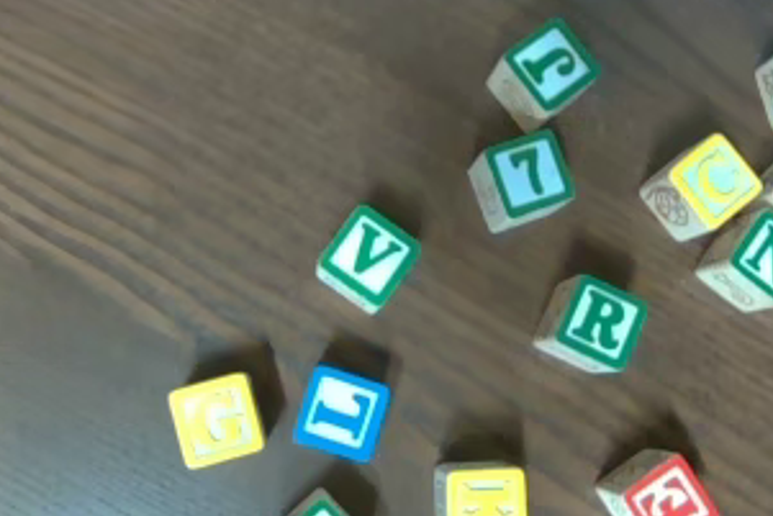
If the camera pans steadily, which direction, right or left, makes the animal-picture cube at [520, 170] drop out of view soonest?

Left

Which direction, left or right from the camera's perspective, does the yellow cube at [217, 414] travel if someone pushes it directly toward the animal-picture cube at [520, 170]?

Right

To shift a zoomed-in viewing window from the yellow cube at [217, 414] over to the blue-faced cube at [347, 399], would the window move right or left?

Right

